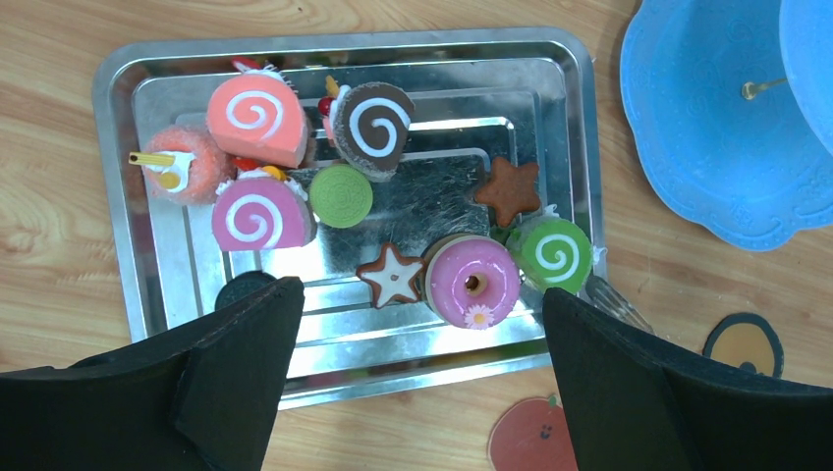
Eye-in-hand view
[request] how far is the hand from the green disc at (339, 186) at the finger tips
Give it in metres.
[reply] 0.170
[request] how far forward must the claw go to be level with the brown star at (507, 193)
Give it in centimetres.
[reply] 14.4
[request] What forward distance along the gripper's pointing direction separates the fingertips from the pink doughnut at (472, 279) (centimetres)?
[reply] 9.9
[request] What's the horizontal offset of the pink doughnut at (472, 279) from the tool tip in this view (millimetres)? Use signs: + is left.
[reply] -35
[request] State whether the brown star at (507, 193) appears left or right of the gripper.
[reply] right
